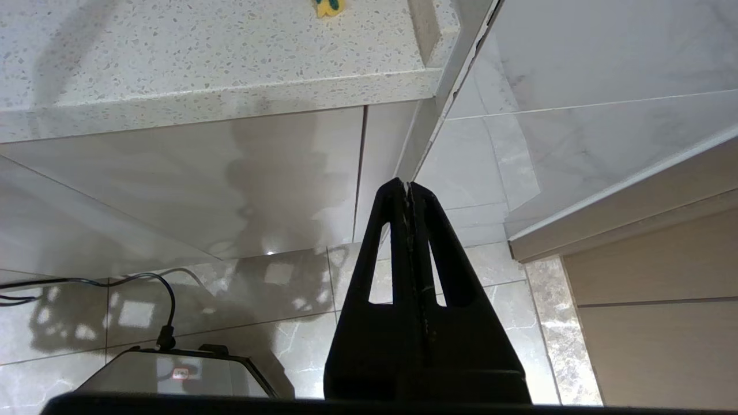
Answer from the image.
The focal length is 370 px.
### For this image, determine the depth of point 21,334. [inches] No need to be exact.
41 inches.

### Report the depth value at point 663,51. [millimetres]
Depth: 299 millimetres.

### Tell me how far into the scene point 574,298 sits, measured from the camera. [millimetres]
Somewhere near 1041 millimetres.

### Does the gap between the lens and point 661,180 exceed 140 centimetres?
No.

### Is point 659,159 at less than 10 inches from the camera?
No.

